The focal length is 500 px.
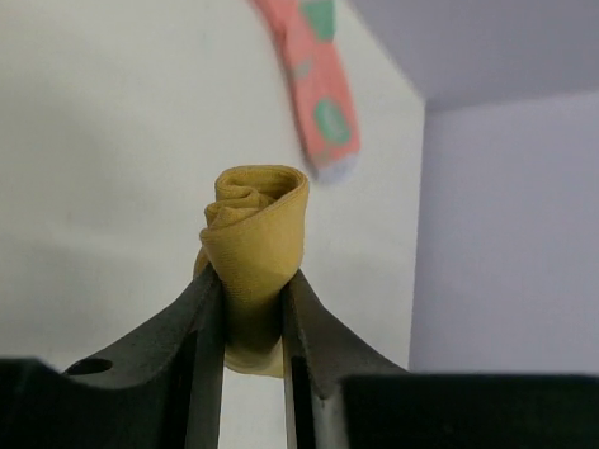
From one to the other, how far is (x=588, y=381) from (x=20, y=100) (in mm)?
283

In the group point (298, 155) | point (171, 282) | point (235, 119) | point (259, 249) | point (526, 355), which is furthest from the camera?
point (526, 355)

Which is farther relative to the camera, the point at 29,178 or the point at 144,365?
the point at 29,178

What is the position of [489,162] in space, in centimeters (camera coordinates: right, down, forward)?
(30.2, -9.9, 80.3)

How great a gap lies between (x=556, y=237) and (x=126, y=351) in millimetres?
762

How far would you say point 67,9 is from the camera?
27.3 centimetres

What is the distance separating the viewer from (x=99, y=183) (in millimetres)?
293

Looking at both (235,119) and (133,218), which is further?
(235,119)

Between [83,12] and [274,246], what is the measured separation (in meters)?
0.238

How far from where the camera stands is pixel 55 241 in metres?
0.270

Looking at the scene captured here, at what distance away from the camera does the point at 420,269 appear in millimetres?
823

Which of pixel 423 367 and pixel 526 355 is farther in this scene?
pixel 423 367

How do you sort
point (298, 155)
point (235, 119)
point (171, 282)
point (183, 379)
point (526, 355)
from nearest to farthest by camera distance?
point (183, 379) < point (171, 282) < point (235, 119) < point (298, 155) < point (526, 355)

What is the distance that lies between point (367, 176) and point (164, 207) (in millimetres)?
334

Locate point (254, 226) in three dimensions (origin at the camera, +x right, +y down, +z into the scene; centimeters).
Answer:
(-1.1, 0.0, 11.7)

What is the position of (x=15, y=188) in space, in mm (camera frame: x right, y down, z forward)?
(-148, -19, 251)

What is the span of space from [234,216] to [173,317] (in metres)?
0.031

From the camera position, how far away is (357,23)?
1.940ft

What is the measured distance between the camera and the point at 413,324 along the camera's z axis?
0.812 metres

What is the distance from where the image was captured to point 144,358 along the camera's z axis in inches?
3.06

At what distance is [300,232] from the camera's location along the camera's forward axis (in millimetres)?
132

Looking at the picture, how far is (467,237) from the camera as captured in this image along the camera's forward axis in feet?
2.609

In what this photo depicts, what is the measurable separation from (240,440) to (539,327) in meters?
0.496
